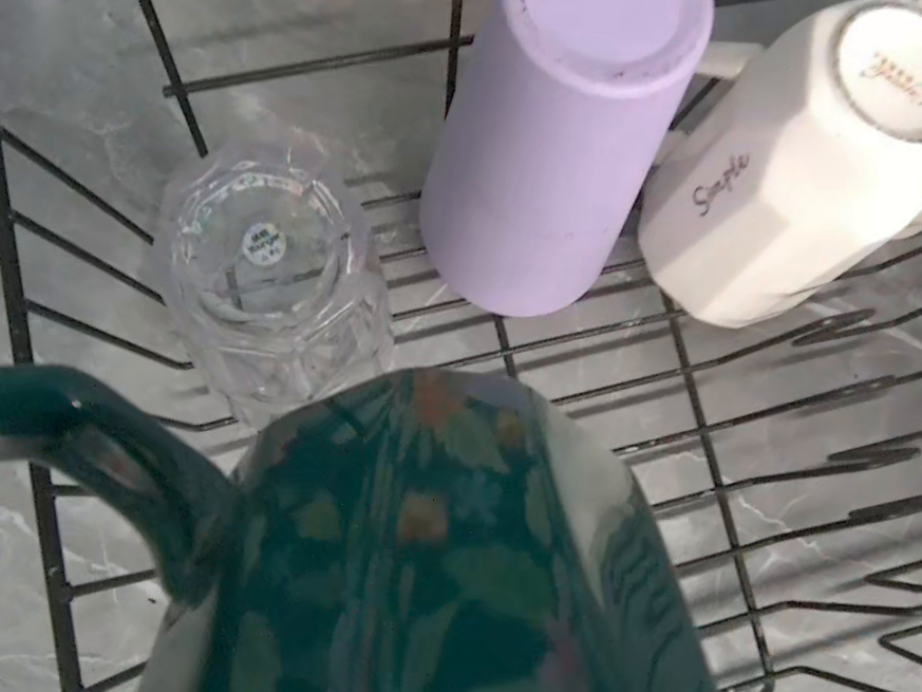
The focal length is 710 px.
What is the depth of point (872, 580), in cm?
32.7
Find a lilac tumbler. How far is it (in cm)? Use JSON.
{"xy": [577, 73], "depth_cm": 19.0}
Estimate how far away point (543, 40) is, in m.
0.187
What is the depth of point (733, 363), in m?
0.335
